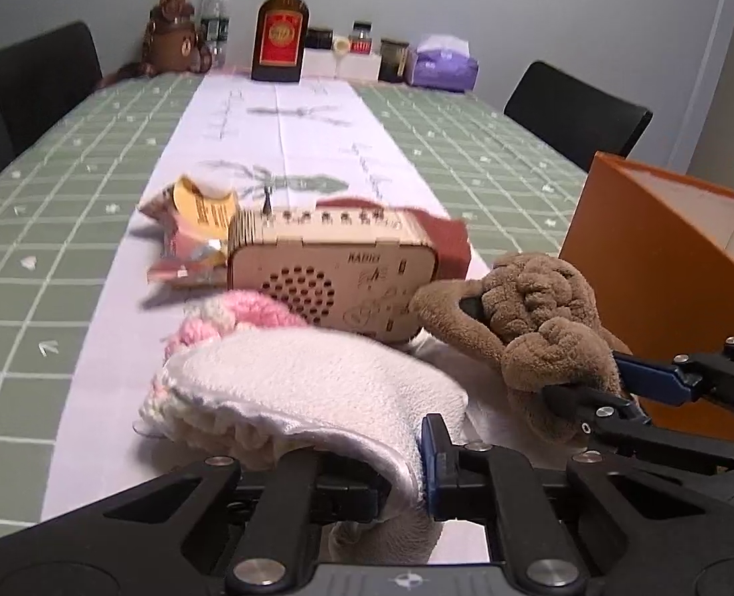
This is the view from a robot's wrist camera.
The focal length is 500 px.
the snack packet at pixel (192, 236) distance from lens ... 31 cm
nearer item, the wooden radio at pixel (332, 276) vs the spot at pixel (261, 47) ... the wooden radio at pixel (332, 276)
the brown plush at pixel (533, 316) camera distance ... 24 cm
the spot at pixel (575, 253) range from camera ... 37 cm
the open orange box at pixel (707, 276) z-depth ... 23 cm
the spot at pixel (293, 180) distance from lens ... 49 cm
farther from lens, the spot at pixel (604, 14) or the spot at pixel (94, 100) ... the spot at pixel (604, 14)
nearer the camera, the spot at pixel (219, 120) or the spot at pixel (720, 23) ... the spot at pixel (219, 120)
